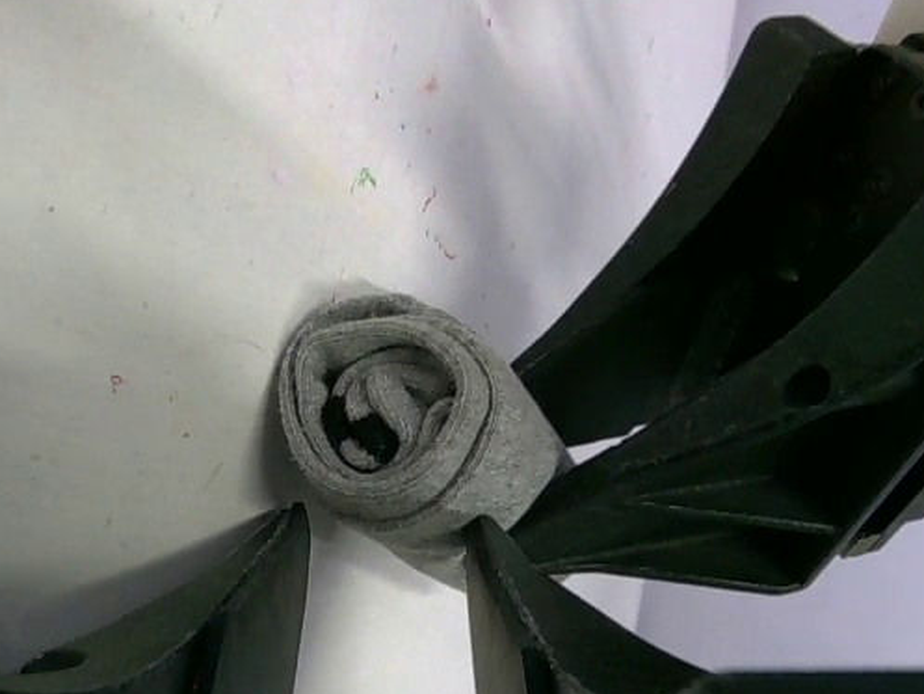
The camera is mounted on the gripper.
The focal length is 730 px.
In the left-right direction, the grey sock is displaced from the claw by 0.7 centimeters to the right.
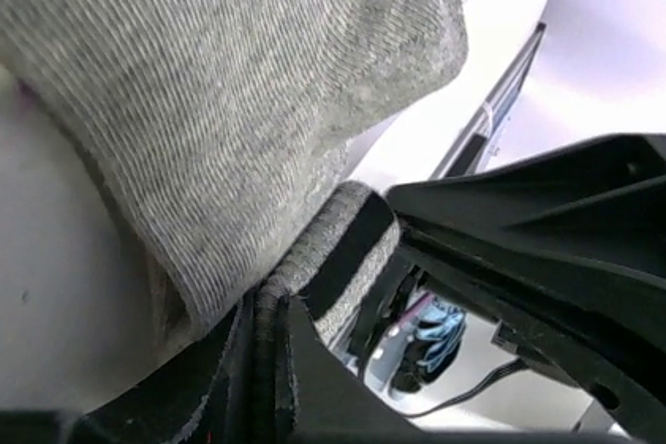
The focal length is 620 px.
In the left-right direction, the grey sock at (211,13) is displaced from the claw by 0.5 centimeters to the left.
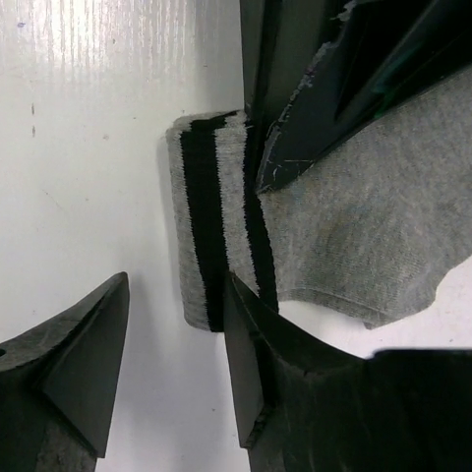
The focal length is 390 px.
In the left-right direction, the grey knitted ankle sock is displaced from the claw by 7.5 centimeters to the right.
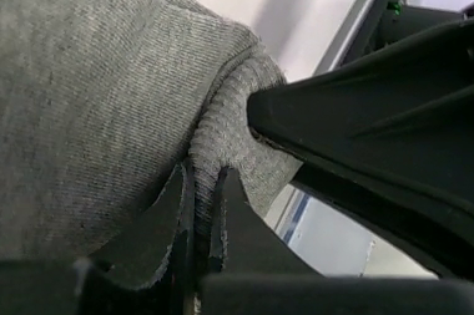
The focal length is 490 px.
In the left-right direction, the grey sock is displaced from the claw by 3.4 centimeters to the left.
